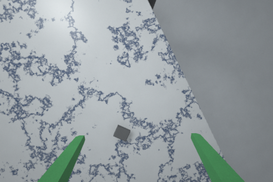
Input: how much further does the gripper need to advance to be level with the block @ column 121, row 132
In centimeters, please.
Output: 16 centimeters
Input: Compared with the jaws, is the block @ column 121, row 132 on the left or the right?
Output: left
